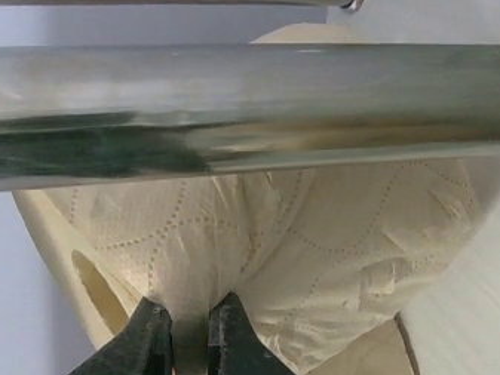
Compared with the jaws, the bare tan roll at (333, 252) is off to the right.
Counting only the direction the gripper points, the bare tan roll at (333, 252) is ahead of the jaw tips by 2 cm.
